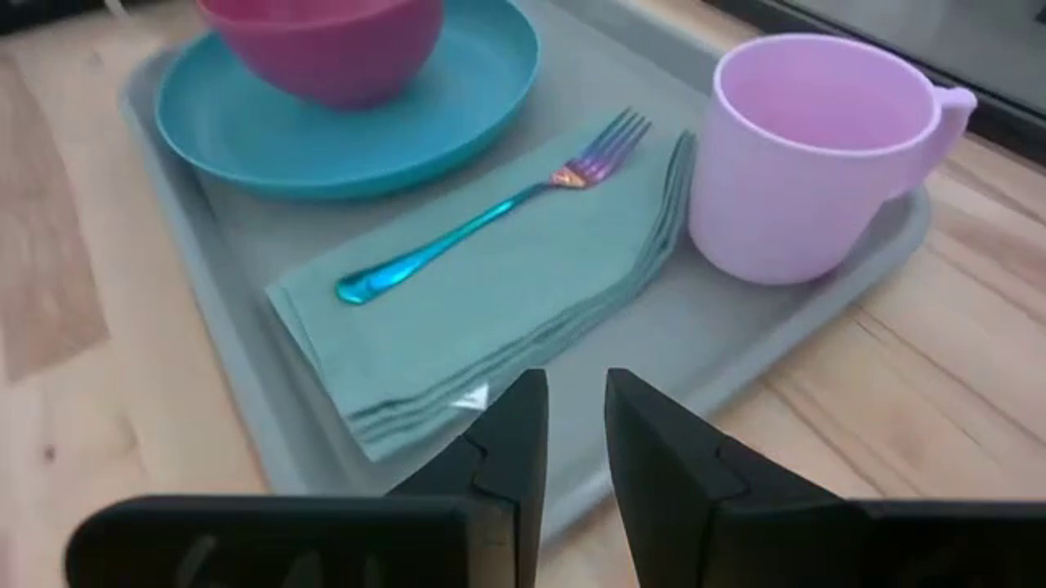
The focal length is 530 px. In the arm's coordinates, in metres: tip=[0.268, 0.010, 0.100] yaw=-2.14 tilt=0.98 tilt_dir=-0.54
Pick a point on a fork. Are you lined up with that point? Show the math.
Fork: pixel (474, 221)
Where the gripper would land if lowered vertically: (565, 516)
Offset right in the image ≈ -0.044 m
Offset up in the image ≈ 0.160 m
Image right, in the arm's axes = (cos(yaw), sin(yaw)) = (cos(-2.14), sin(-2.14)) = (-0.539, -0.842)
Image up, in the arm's axes = (-sin(yaw), cos(yaw)) = (0.842, -0.539)
Move = offset right × image right + offset up × image up = -0.044 × (-0.539, -0.842) + 0.160 × (0.842, -0.539) = (0.158, -0.049) m
Goal = tip + move = (0.268, 0.010) + (0.158, -0.049) = (0.426, -0.039) m
Distance to move = √(0.158² + (-0.049)²) = 0.165 m
Lined up (within 0.02 m)? 0.165 ≥ 0.02, so no
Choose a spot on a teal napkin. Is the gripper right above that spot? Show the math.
Teal napkin: pixel (489, 311)
Where the gripper would land if lowered vertically: (565, 516)
Offset right in the image ≈ -0.035 m
Offset up in the image ≈ 0.102 m
Image right, in the arm's axes = (cos(yaw), sin(yaw)) = (cos(-2.14), sin(-2.14)) = (-0.539, -0.842)
Image up, in the arm's axes = (-sin(yaw), cos(yaw)) = (0.842, -0.539)
Move = offset right × image right + offset up × image up = -0.035 × (-0.539, -0.842) + 0.102 × (0.842, -0.539) = (0.105, -0.026) m
Goal = tip + move = (0.268, 0.010) + (0.105, -0.026) = (0.373, -0.016) m
Distance to move = √(0.105² + (-0.026)²) = 0.108 m
Lined up (within 0.02 m)? 0.108 ≥ 0.02, so no
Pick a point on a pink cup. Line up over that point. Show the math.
Pink cup: pixel (811, 155)
Where the gripper would land if lowered vertically: (565, 516)
Offset right in the image ≈ 0.094 m
Offset up in the image ≈ 0.109 m
Image right, in the arm's axes = (cos(yaw), sin(yaw)) = (cos(-2.14), sin(-2.14)) = (-0.539, -0.842)
Image up, in the arm's axes = (-sin(yaw), cos(yaw)) = (0.842, -0.539)
Move = offset right × image right + offset up × image up = 0.094 × (-0.539, -0.842) + 0.109 × (0.842, -0.539) = (0.041, -0.138) m
Goal = tip + move = (0.268, 0.010) + (0.041, -0.138) = (0.309, -0.128) m
Distance to move = √(0.041² + (-0.138)²) = 0.144 m
Lined up before the move (within 0.02 m)? 0.144 ≥ 0.02, so no
